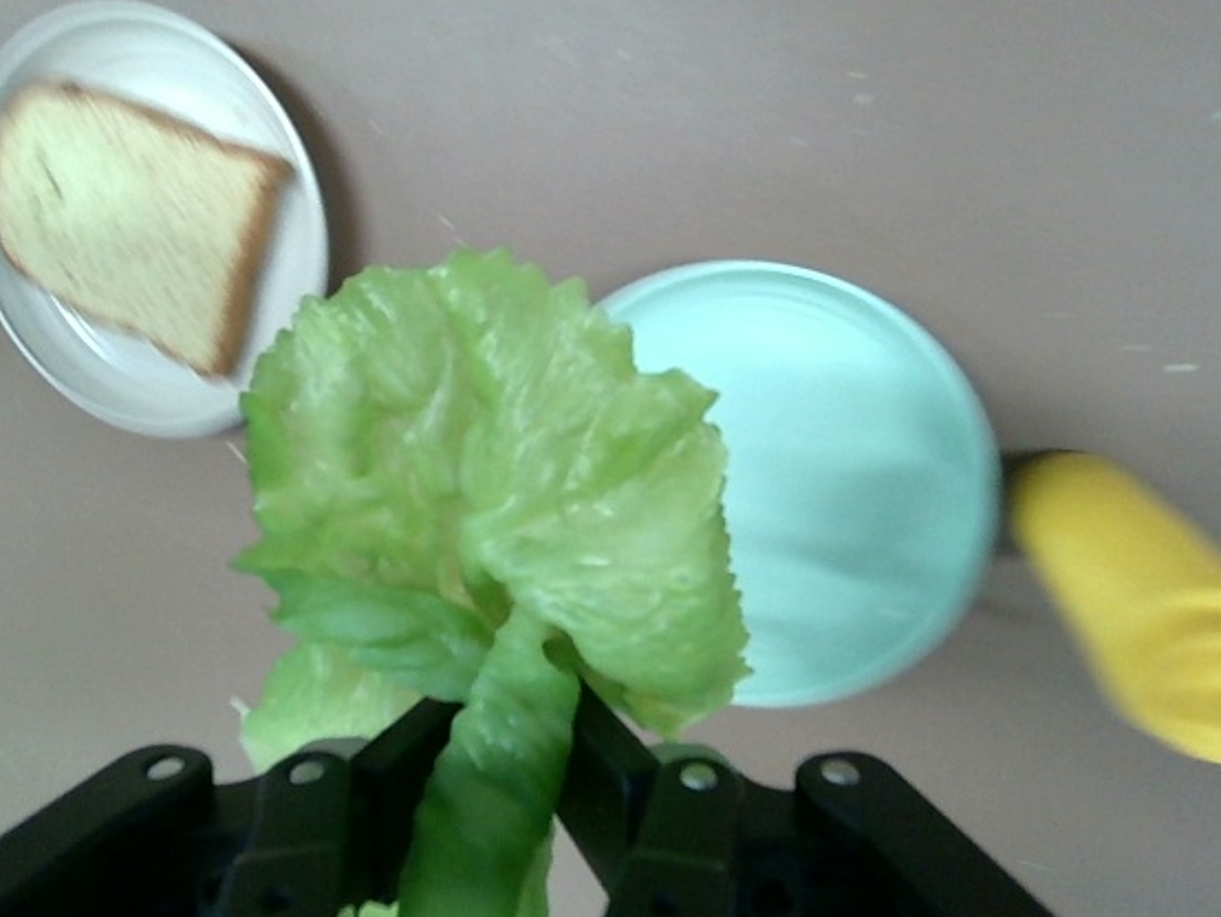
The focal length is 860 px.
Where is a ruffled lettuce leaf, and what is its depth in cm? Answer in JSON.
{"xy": [488, 490], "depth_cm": 13.3}
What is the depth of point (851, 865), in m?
0.095
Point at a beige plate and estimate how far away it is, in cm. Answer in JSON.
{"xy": [47, 338], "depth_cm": 44.3}
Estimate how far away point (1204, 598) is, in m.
0.225
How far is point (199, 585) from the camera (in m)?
0.480
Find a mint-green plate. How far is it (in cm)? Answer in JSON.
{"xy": [865, 481], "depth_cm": 36.9}
